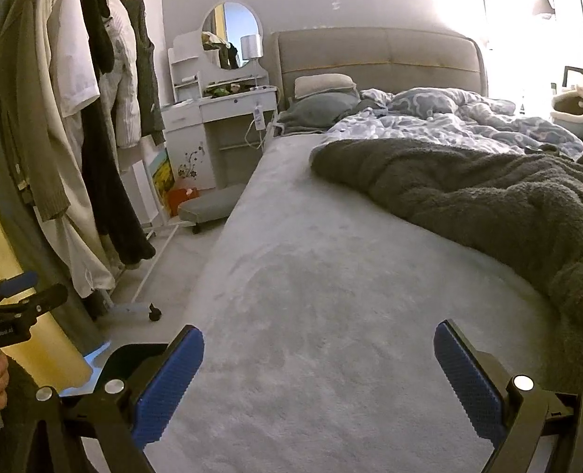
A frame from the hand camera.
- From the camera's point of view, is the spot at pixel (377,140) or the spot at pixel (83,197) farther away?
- The spot at pixel (83,197).
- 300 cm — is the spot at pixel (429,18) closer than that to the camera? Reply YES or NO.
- YES.
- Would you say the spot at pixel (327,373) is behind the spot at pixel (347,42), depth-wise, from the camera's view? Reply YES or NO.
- NO.
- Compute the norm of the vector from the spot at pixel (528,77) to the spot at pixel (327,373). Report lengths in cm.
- Around 254.9 cm.
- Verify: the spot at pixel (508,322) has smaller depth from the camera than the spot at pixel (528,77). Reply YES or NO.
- YES.
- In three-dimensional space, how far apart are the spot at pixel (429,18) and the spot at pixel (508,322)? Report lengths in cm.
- Around 225.8 cm.
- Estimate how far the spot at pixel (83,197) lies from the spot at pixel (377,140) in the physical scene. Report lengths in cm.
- Around 73.1 cm.
